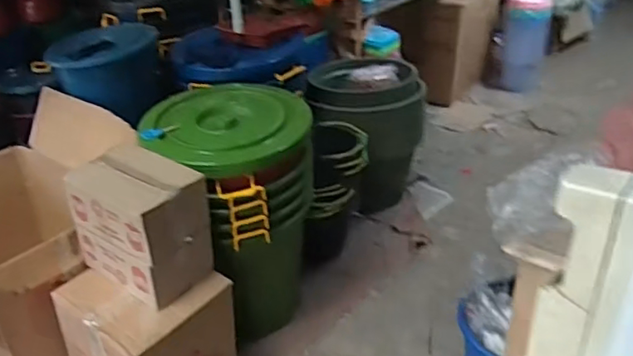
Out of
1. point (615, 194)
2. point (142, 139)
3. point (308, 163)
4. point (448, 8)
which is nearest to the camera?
point (615, 194)

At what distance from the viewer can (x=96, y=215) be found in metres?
1.337

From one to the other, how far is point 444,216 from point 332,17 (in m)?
0.906

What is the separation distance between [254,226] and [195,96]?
41.1 centimetres

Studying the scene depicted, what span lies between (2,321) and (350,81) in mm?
1446

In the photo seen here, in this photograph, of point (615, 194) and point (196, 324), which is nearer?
point (615, 194)

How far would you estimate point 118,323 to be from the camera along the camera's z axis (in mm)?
1363

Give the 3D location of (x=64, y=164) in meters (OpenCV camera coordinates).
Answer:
(-0.836, -0.047, 1.865)

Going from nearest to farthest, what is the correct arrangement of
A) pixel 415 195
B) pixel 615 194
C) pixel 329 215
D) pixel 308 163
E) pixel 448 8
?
pixel 615 194
pixel 308 163
pixel 329 215
pixel 415 195
pixel 448 8

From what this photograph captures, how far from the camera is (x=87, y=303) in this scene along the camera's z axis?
4.577 ft

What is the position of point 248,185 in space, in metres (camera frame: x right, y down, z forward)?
(-0.170, 0.017, 1.452)

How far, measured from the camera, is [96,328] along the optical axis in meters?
1.336

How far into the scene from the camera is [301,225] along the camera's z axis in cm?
184.8

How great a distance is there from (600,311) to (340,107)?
6.020ft

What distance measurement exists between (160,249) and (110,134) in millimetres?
706

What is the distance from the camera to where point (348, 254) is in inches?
84.76

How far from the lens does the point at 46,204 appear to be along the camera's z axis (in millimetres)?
1889

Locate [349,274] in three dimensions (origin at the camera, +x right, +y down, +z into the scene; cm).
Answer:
(11.0, 33.6, 206.0)

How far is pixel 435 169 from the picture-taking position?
2.539 m

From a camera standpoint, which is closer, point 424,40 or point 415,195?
point 415,195

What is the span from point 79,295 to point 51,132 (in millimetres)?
673

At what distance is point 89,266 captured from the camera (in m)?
1.518

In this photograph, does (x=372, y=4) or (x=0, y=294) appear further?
(x=372, y=4)
